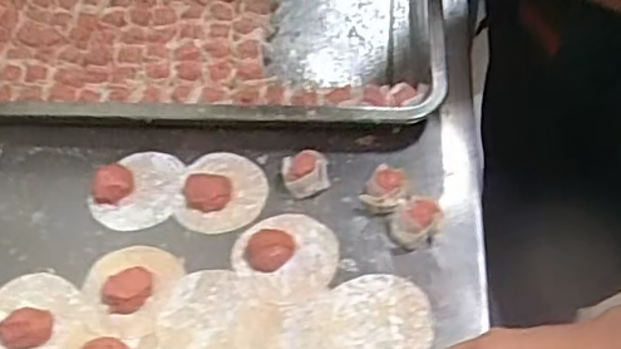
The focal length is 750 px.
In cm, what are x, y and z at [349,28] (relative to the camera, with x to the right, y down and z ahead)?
(3.9, -14.8, 75.9)

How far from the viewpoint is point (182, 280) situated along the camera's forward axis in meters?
0.60

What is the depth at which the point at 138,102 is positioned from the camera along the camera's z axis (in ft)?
2.23

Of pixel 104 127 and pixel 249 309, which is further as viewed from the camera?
pixel 104 127

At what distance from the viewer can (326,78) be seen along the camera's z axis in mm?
719

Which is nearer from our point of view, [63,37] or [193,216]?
[193,216]

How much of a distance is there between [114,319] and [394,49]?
1.218ft

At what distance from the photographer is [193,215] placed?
633mm

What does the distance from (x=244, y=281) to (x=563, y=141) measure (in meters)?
0.34

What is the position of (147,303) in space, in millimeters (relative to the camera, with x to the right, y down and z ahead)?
(-128, 101, 587)

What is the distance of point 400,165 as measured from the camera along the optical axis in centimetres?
66.3

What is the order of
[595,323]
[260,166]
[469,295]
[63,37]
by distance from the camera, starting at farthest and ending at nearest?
[63,37] > [260,166] > [469,295] > [595,323]

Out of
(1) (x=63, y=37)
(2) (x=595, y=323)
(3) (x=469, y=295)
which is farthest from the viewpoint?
(1) (x=63, y=37)

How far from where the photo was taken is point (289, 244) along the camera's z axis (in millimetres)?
599

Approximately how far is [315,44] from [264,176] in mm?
163

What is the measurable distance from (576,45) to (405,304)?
0.948ft

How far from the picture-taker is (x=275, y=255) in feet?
1.96

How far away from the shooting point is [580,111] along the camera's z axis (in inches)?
27.20

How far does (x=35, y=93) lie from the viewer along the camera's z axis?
0.69 m

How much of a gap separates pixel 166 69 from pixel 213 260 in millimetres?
197

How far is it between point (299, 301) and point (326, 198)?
98 millimetres

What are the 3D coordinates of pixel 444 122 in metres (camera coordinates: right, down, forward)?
(0.122, -0.047, 0.681)

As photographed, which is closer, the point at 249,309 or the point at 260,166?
the point at 249,309
